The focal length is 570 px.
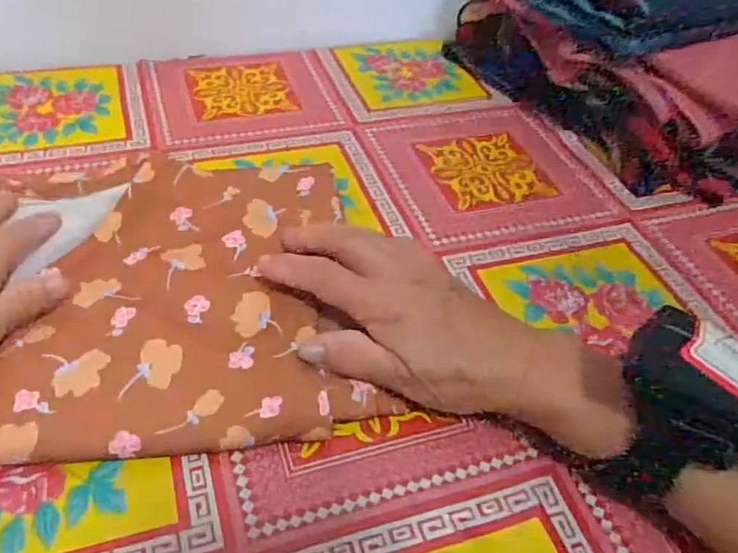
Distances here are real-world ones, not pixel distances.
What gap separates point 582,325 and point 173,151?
30.9 cm

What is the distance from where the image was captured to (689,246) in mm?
431

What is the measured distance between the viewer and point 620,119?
46.7 cm

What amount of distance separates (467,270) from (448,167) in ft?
0.346

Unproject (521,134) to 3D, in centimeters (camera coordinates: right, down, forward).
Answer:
(12.5, -11.9, 49.5)

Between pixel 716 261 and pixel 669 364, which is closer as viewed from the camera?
pixel 669 364

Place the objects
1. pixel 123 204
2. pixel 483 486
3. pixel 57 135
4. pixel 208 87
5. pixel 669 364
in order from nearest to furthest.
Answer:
pixel 669 364
pixel 483 486
pixel 123 204
pixel 57 135
pixel 208 87

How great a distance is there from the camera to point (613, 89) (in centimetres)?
47.0

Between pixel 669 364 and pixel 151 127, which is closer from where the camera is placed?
pixel 669 364

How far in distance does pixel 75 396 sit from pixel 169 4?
0.549 m

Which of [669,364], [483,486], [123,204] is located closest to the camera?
[669,364]

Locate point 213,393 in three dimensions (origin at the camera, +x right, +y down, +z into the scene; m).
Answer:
(-0.077, 0.058, 0.276)

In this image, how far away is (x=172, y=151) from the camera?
1.391 ft

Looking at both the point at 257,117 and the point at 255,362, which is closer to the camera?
the point at 255,362

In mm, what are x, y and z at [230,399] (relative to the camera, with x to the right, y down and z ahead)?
(-68, 60, 276)

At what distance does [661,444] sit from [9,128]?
1.543 ft

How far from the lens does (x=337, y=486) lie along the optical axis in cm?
27.9

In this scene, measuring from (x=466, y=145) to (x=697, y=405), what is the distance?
277 millimetres

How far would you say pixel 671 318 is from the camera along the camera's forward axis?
0.247 m

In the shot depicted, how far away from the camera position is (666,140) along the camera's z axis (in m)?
0.441

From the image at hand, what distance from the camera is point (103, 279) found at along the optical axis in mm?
323

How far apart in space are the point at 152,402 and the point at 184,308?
0.195 ft

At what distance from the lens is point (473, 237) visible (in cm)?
40.3
